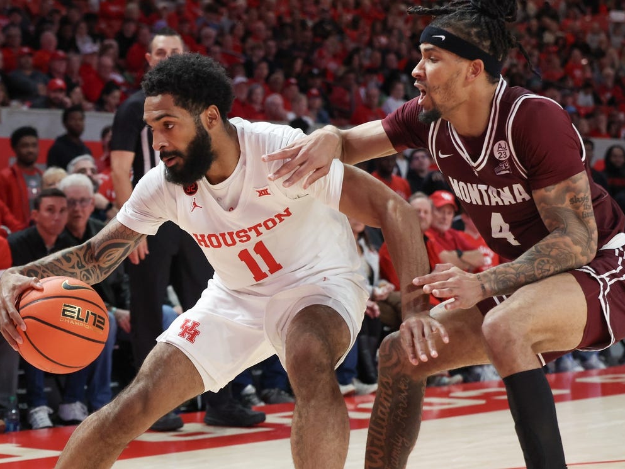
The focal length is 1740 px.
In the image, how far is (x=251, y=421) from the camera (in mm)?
11068

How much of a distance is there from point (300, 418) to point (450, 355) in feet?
3.45

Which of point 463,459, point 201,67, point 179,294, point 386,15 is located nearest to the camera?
point 201,67

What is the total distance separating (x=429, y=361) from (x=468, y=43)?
51.2 inches

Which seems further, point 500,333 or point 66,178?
point 66,178

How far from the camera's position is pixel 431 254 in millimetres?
14820

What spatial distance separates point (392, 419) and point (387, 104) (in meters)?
19.0

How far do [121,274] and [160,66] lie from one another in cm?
623

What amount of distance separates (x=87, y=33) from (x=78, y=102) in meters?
4.26

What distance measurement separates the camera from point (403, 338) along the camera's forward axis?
6.15 m

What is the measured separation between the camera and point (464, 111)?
6850 millimetres

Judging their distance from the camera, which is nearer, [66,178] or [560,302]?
[560,302]

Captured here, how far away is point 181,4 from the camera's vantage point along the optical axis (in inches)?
1086

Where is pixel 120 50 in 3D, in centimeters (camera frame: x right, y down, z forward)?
(-258, -247, 2332)

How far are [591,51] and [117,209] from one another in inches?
987

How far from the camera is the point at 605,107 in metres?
31.9

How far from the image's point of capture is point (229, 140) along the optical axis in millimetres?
7100

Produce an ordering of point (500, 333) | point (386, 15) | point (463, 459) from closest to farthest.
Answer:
point (500, 333)
point (463, 459)
point (386, 15)

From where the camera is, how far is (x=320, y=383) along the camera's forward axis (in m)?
6.19

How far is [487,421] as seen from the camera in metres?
11.4

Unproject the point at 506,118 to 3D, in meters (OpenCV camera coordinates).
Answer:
(0.74, -0.44, 6.65)

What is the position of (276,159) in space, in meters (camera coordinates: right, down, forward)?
(-0.14, -0.29, 6.61)

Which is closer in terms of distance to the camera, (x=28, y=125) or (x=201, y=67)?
(x=201, y=67)
